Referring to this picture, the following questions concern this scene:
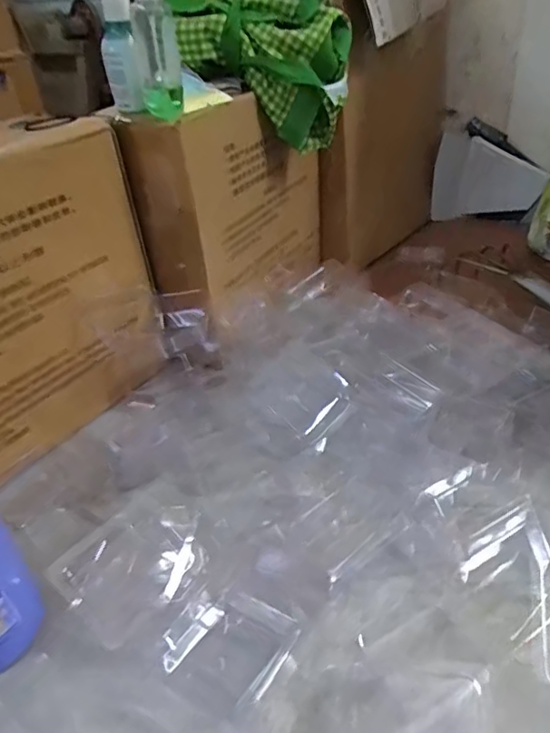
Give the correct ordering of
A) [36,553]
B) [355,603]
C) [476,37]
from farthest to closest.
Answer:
[476,37] > [36,553] > [355,603]

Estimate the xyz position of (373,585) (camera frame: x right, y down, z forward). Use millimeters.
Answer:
(73, 161, 418)

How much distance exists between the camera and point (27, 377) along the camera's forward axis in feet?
1.742

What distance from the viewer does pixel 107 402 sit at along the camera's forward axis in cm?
60.6

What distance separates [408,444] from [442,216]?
623 mm

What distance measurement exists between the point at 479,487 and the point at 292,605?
0.186 metres

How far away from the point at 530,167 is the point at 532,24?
0.711 ft

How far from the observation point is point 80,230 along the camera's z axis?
1.731 ft

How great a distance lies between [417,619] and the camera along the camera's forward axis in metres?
0.396

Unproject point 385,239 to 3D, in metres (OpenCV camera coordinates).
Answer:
(0.175, -0.200, 0.887)

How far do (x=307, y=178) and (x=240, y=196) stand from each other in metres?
0.158

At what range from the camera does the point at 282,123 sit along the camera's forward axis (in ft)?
2.011

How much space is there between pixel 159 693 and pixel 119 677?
0.030 m

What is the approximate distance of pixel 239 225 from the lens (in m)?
0.628

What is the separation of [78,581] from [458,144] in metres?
0.857

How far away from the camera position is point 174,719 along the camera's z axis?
360 mm

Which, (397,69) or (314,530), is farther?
(397,69)

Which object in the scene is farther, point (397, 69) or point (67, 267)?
point (397, 69)

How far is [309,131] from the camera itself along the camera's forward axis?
620 millimetres

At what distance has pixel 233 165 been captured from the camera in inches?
23.33

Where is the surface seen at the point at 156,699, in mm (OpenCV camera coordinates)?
(-75, 211, 368)

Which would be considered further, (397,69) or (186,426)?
(397,69)

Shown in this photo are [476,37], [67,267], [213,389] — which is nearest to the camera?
[67,267]
